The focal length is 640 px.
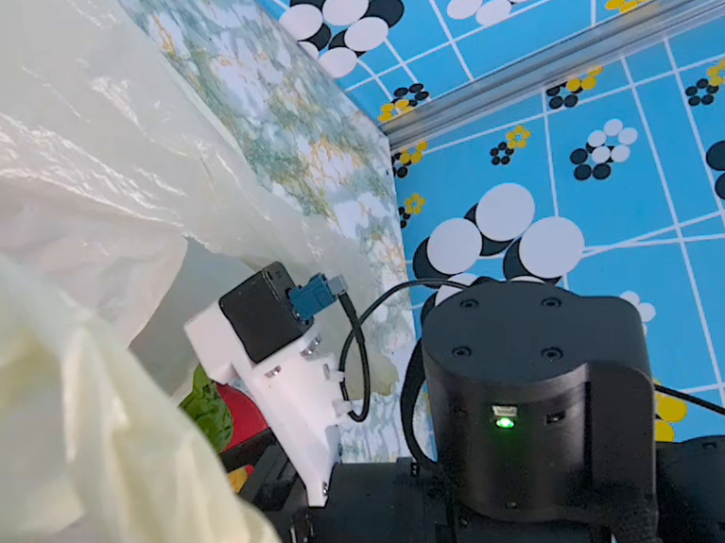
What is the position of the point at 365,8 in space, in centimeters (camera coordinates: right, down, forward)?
(-0.5, -29.3, 79.1)

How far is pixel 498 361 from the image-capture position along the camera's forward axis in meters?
0.215

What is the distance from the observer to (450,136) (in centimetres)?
99.0

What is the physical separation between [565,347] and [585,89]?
2.544 ft

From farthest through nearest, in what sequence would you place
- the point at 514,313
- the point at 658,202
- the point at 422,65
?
the point at 422,65 → the point at 658,202 → the point at 514,313

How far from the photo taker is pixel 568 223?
885mm

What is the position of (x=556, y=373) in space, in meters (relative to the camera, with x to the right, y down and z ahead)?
(0.057, 0.030, 0.208)

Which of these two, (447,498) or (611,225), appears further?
(611,225)

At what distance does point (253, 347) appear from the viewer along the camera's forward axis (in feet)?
0.791

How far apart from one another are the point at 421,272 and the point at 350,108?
9.60 inches

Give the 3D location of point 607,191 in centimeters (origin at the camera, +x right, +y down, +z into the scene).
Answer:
(29.3, -9.0, 87.6)

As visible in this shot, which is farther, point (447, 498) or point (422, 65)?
point (422, 65)

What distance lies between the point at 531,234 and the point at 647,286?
14.7cm

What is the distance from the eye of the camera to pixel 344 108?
2.787 feet

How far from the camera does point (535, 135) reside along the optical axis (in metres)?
0.934

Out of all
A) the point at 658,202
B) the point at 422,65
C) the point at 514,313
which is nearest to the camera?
the point at 514,313

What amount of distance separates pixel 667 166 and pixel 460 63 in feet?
0.919

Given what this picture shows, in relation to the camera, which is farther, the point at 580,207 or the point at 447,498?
the point at 580,207

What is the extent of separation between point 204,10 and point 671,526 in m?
0.527

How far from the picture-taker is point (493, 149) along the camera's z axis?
3.130 ft

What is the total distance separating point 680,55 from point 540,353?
0.784m

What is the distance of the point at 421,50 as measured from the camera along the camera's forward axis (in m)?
0.876

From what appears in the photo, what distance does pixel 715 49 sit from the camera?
2.835 ft
